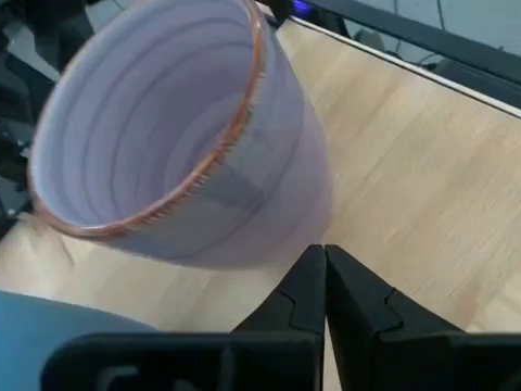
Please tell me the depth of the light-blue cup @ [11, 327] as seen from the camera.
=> It's 100 millimetres away.
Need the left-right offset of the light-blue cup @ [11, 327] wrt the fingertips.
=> Best guess: 92 millimetres to the left.
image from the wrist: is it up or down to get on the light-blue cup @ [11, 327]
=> Down, as the camera sees it.
